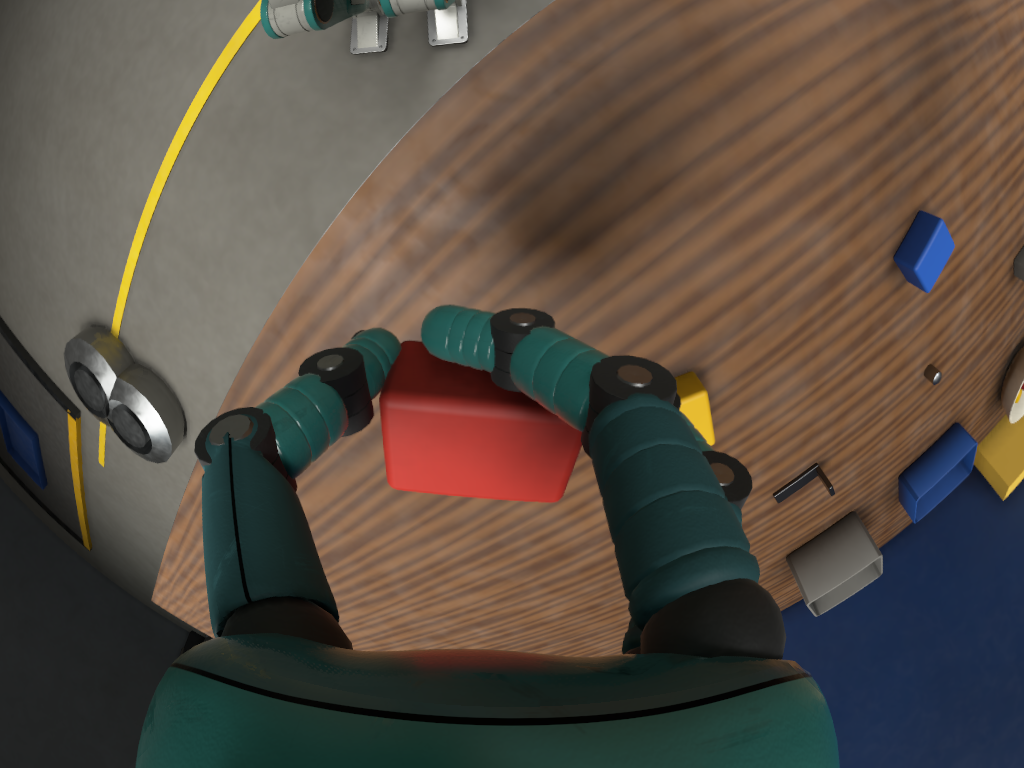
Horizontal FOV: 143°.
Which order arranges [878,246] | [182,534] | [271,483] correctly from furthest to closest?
[182,534] → [878,246] → [271,483]

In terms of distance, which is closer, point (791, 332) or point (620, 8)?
point (620, 8)

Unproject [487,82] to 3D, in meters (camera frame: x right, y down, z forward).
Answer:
(-0.014, -0.174, 0.193)

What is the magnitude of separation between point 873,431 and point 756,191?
34.4 cm

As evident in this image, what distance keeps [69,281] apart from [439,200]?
2.079 metres

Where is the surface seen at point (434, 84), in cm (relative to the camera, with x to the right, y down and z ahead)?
(-19.4, -75.1, 82.9)

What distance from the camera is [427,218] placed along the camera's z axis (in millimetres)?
240

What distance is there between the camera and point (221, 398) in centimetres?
134.9

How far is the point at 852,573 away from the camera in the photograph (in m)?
0.379

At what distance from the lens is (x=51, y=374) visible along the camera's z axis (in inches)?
49.51

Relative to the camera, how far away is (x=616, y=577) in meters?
0.472

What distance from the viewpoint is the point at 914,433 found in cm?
35.9

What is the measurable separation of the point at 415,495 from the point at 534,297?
0.735ft

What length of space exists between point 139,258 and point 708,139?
170.8 centimetres

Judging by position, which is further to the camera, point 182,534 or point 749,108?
point 182,534

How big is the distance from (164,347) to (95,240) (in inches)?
21.98

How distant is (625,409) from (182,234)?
1.522m

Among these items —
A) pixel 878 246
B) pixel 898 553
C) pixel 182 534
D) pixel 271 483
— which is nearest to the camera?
pixel 271 483

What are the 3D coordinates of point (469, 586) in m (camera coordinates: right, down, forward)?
(-0.054, 0.257, 0.477)

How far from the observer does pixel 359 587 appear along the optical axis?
1.604 feet

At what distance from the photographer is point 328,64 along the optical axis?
2.528 feet

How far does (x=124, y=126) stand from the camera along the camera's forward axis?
738mm

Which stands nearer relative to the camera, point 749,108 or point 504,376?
point 504,376
